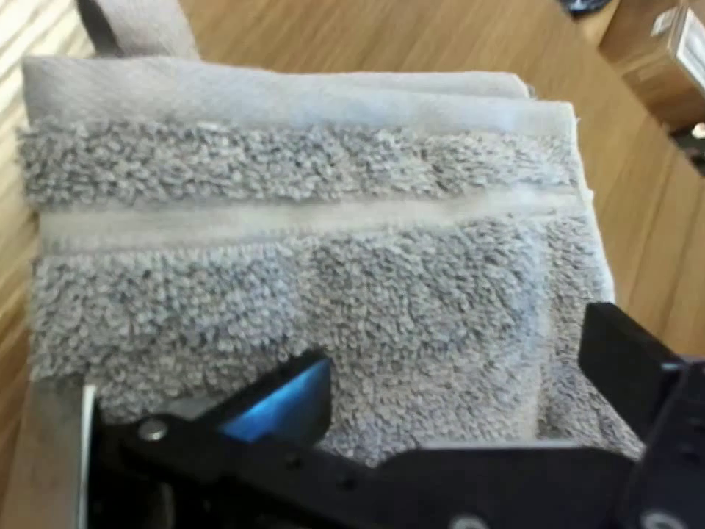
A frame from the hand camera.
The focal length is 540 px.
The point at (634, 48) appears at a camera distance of 1076 millimeters.
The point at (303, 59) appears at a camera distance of 153 millimeters.
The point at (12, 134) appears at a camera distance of 117 millimeters.
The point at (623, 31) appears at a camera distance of 1133 millimeters.
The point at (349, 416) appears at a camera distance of 139 millimeters.
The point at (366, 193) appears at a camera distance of 145 millimeters.
